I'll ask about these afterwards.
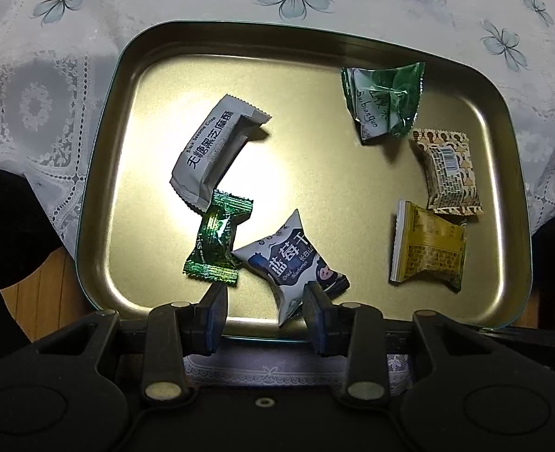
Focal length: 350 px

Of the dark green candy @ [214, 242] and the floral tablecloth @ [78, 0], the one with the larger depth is the floral tablecloth.
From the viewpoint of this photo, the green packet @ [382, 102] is 222mm away.
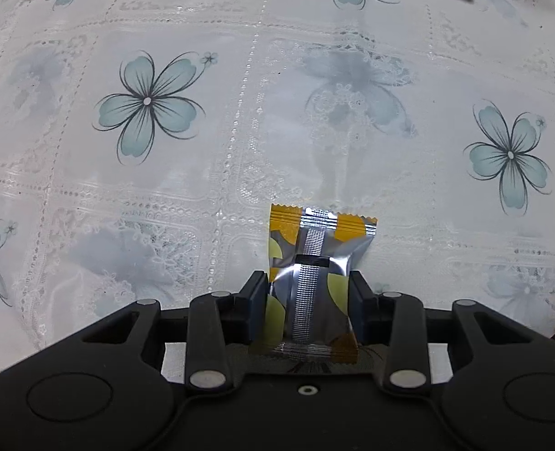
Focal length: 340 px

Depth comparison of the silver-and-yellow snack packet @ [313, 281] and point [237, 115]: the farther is point [237, 115].
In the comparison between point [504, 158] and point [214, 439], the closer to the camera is point [214, 439].
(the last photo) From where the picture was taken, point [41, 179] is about 194mm away.
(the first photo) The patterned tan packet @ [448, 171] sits 226mm from the camera.
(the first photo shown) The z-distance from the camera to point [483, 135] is 257mm.
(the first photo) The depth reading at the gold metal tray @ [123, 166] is 221mm.
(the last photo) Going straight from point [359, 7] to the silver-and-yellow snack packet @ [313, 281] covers 198mm.
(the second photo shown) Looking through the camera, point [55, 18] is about 211mm away.
